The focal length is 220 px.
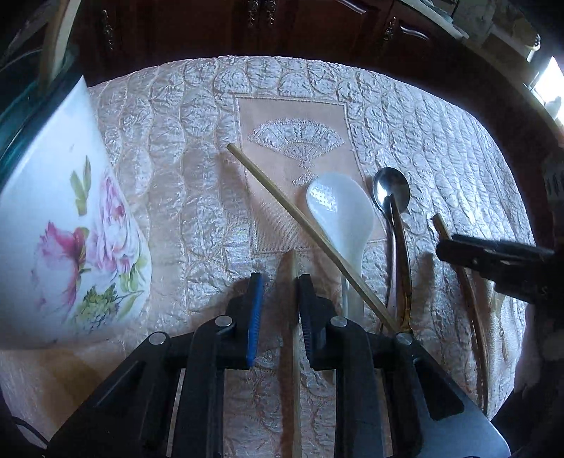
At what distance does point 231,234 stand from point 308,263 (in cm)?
5.0

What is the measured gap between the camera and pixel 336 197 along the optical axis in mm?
152

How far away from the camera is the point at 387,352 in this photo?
65 mm

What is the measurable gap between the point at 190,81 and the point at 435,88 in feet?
3.481

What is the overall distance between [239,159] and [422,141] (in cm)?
21.1

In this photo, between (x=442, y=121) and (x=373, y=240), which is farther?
(x=442, y=121)

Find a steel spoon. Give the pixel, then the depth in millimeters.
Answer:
(391, 192), 163 millimeters

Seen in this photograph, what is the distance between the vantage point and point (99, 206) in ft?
0.177

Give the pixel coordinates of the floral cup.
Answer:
(67, 225)

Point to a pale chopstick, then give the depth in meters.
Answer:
[294,348], 0.109 meters

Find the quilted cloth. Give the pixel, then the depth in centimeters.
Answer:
(197, 197), 14.0 centimeters

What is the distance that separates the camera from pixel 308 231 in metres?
0.134

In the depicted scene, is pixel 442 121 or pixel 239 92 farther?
pixel 442 121

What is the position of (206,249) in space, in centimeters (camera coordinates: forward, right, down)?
(12.6, -4.4, 1.2)

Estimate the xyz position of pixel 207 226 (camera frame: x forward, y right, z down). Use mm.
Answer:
(132, -45, -3)

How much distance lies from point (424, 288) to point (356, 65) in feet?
2.502

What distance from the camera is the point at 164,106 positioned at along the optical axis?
141mm

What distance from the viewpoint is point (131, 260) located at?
0.280ft

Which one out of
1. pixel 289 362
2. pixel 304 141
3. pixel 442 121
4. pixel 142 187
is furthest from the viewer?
pixel 442 121

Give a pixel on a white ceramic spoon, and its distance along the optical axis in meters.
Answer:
[343, 215], 0.148 meters

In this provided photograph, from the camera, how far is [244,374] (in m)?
0.099

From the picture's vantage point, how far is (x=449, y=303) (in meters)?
0.133
